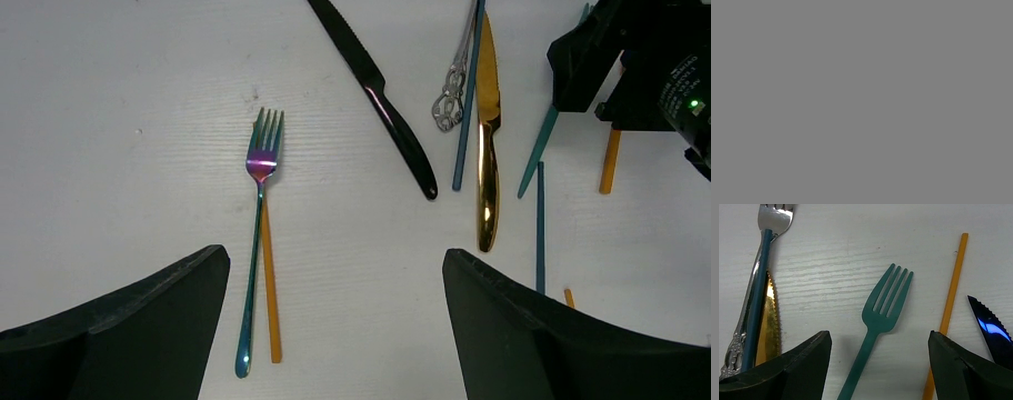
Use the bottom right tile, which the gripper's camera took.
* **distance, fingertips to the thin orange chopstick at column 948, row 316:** 5.1 centimeters
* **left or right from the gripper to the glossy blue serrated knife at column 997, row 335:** Right
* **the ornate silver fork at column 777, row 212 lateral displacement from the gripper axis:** Left: 7.6 centimeters
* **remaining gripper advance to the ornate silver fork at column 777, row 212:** 8.5 centimeters
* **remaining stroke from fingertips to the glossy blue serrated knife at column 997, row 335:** 0.7 centimeters
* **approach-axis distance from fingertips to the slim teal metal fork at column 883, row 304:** 2.3 centimeters
